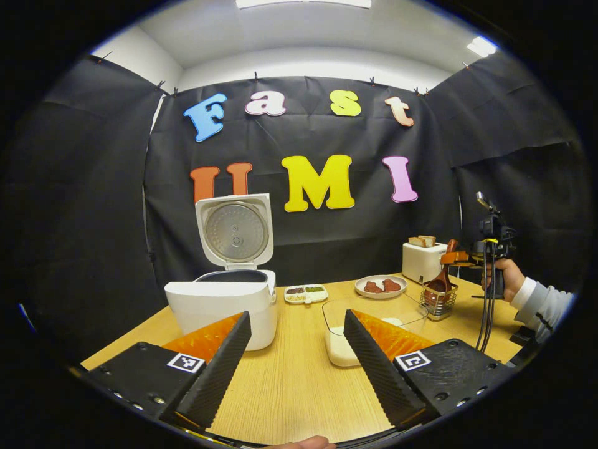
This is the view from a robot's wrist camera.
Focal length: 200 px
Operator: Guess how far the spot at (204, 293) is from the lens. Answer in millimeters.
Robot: 306 millimeters.
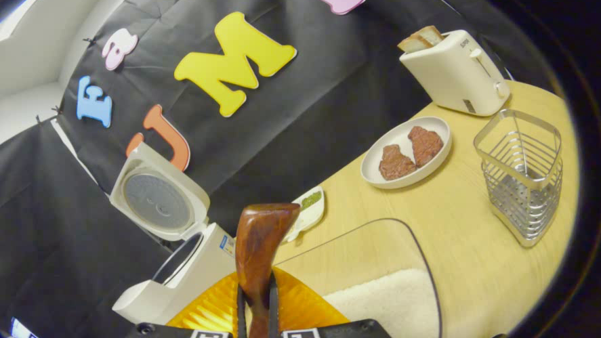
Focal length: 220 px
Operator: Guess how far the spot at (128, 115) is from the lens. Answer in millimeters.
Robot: 619 millimeters.
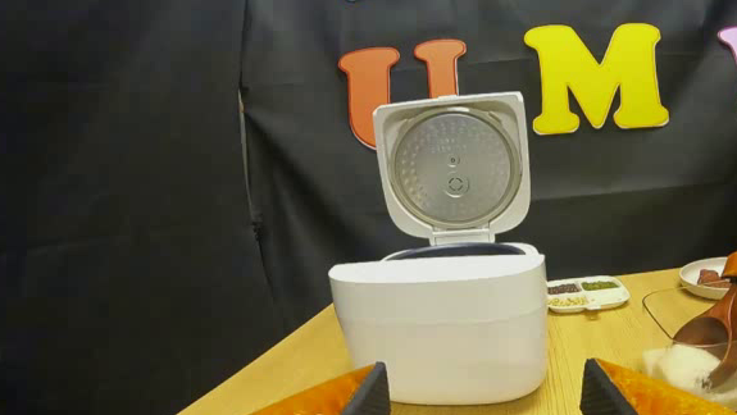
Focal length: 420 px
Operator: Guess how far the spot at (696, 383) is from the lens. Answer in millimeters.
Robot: 236 millimeters.
